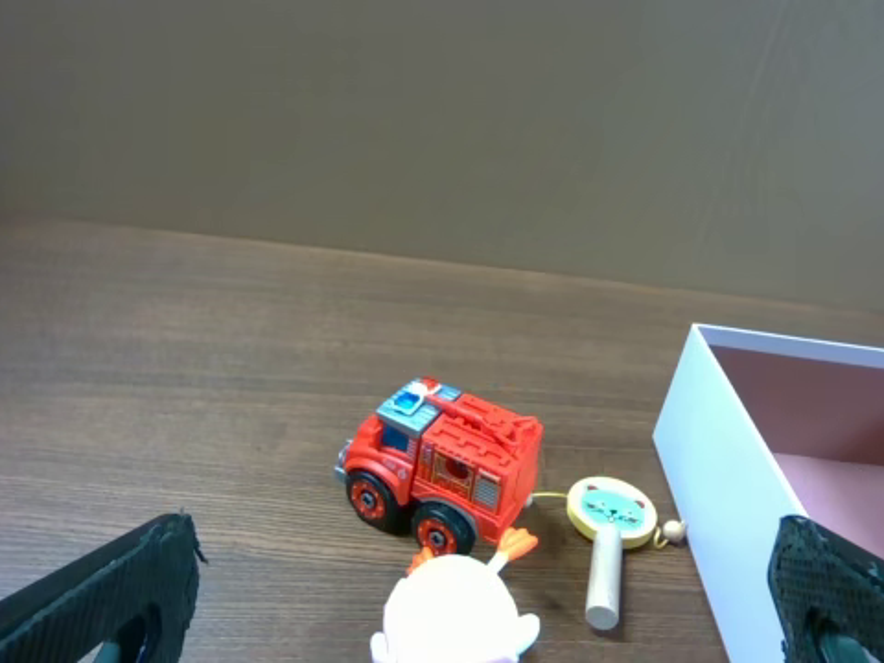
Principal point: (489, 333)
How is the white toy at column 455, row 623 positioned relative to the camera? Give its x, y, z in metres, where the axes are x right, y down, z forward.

[-0.012, 0.108, 0.222]

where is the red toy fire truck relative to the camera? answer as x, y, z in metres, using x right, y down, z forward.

[-0.023, 0.060, 0.285]

